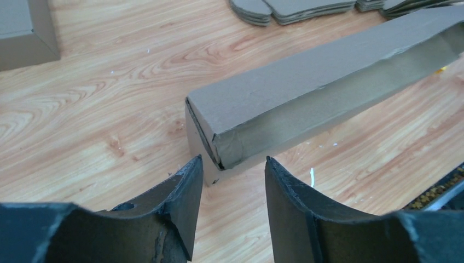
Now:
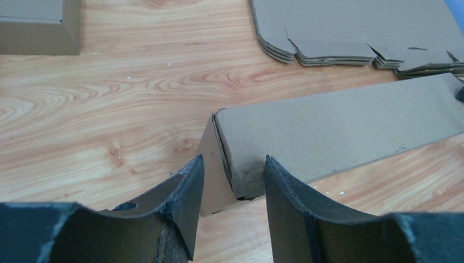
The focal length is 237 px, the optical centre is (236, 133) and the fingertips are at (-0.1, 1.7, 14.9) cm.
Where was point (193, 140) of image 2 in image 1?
[183, 120]
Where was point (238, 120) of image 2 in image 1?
[211, 98]
